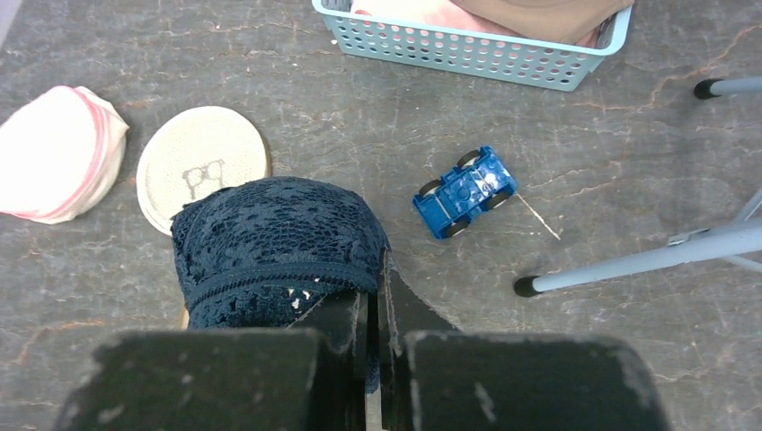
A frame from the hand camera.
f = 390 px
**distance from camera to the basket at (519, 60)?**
About 38.5cm

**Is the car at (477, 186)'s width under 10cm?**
Yes

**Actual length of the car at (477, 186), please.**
About 9.6cm

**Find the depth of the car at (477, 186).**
About 38.0cm

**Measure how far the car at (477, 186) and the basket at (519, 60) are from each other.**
About 13.3cm

